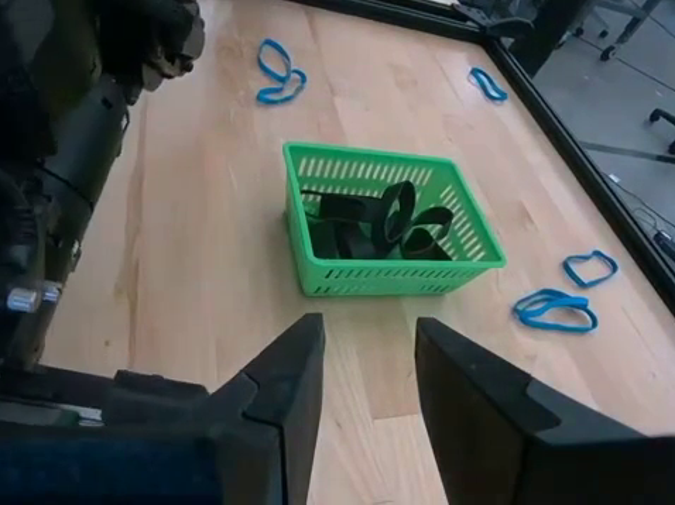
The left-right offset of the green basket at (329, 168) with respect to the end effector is 0.5 inches left.
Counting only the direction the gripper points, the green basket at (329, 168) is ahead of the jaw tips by 10.4 inches.
